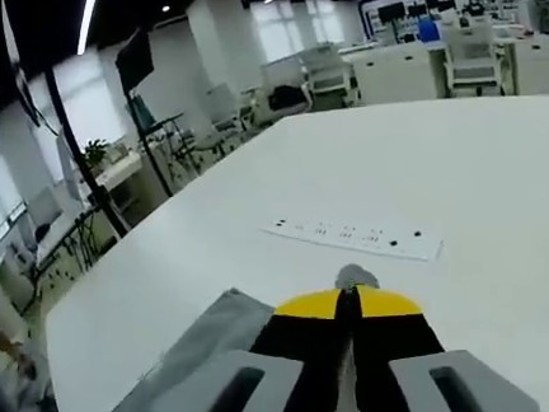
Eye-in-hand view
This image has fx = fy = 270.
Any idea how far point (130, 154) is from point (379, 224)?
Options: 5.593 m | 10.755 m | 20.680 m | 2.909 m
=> 2.909 m
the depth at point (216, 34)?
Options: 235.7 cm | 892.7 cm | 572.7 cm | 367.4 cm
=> 367.4 cm
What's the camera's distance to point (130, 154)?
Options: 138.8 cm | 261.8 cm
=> 261.8 cm
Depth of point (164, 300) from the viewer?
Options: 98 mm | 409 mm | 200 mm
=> 409 mm
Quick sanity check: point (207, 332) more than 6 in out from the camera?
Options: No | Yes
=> Yes
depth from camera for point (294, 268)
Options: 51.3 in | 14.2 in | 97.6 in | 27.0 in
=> 14.2 in
